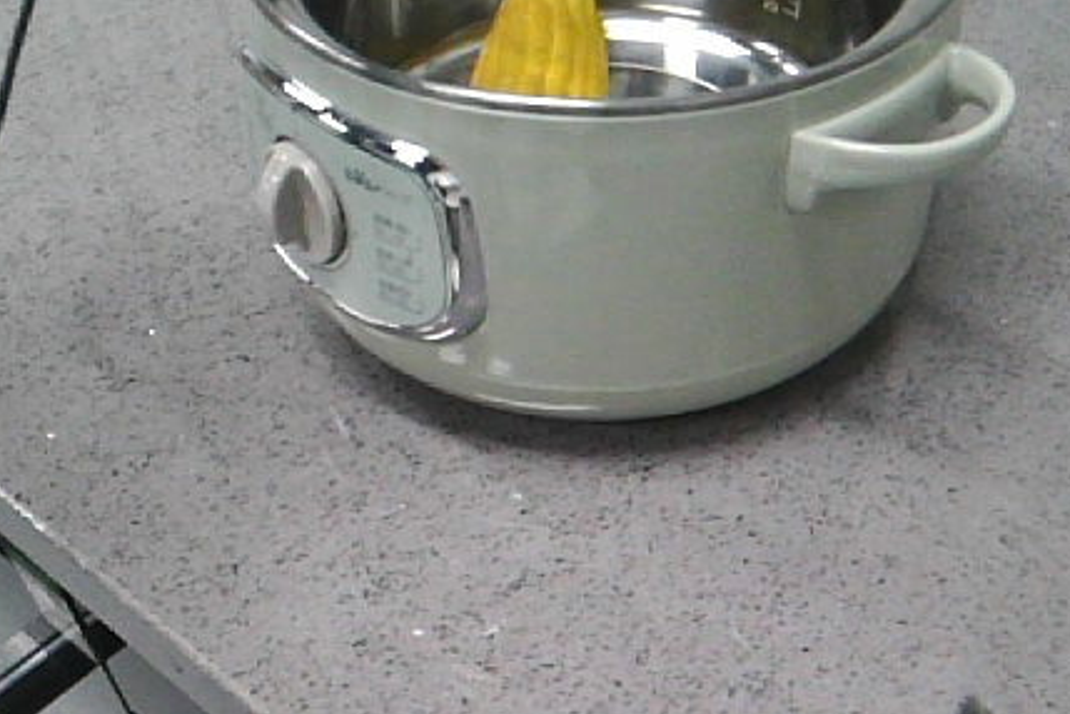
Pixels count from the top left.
### With a barrier placed midway between the round knob and the corn, which side of it in the image, left or right, would the arm reach to grab the corn?
Right.

### To drag a cursor across this photo from the corn to the round knob, which way would you move the mouse, left or right?
Left.

### If a banner gradually covered the image from the top down, which of the round knob or the corn would be hidden first?
The corn.

